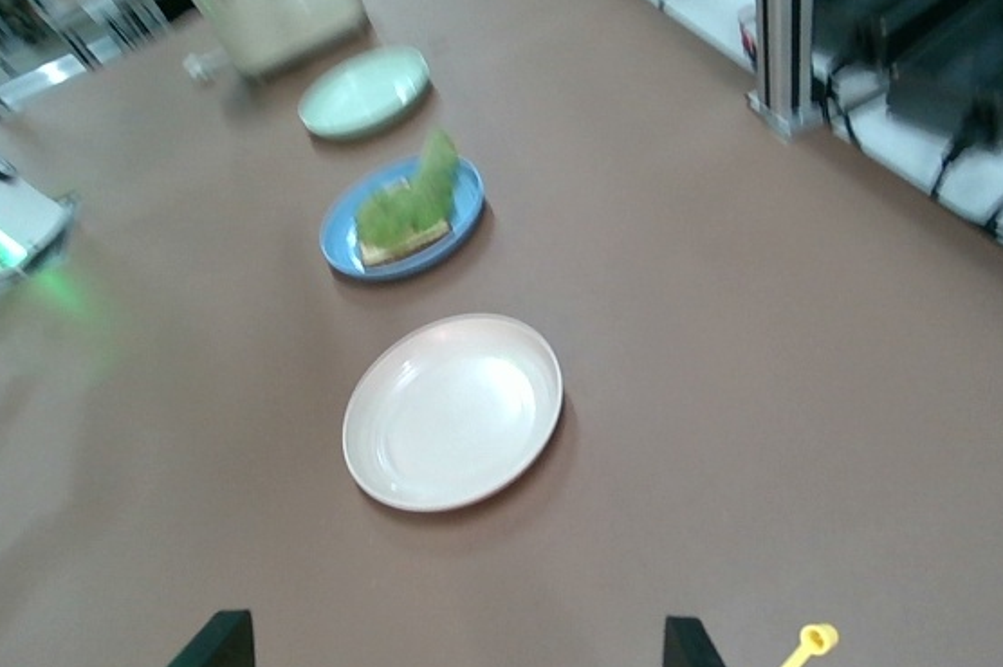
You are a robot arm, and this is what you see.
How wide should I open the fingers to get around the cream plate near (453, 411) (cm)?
That'd be about 19.6 cm.
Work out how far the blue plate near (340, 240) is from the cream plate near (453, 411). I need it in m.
0.307 m
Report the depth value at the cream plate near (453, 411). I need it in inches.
About 24.1 in from the camera.
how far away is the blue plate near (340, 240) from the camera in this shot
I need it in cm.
It's roughly 80.4 cm from the lens.
